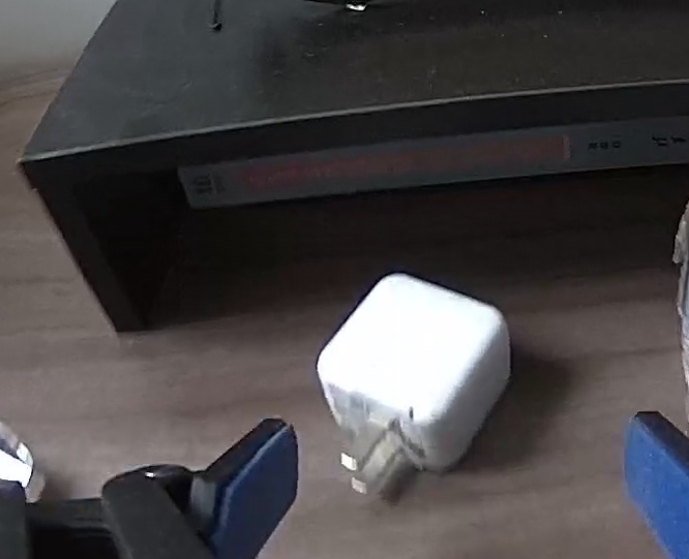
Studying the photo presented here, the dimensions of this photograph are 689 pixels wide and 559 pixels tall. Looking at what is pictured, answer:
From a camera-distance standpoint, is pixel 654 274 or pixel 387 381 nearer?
pixel 387 381

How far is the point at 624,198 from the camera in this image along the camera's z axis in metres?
0.261

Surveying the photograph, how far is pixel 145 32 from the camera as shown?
25.1cm

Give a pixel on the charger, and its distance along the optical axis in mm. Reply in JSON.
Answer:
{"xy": [415, 375], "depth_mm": 193}

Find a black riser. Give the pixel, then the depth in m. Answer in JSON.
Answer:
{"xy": [560, 81], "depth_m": 0.190}

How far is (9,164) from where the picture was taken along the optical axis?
1.183 feet

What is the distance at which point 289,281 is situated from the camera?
265mm

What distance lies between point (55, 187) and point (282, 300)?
85 millimetres

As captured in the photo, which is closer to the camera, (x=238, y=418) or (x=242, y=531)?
(x=242, y=531)

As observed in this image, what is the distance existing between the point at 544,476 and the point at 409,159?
5.01 inches

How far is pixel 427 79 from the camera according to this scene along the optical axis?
0.657 feet

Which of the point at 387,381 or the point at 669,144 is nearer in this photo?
the point at 387,381

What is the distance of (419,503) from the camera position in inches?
7.82

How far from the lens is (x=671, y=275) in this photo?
0.762ft

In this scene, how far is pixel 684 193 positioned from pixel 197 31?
18.0 centimetres

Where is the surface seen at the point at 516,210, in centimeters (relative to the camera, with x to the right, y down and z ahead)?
(6.1, -2.5, 26.8)

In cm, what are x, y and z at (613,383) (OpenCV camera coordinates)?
(7.6, 3.1, 21.0)

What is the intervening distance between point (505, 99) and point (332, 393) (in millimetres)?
89

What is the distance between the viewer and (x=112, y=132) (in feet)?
0.691
